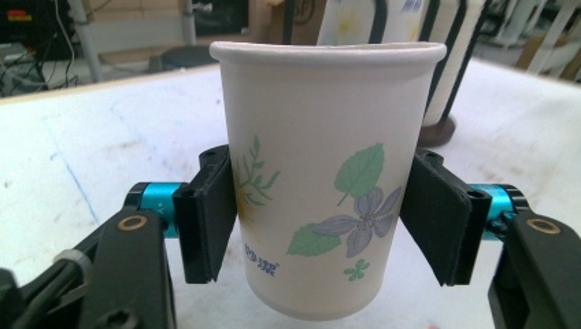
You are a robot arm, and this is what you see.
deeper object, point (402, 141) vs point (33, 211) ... point (33, 211)
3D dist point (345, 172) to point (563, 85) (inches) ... 24.4
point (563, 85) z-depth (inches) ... 19.2
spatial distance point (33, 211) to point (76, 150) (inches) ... 2.6
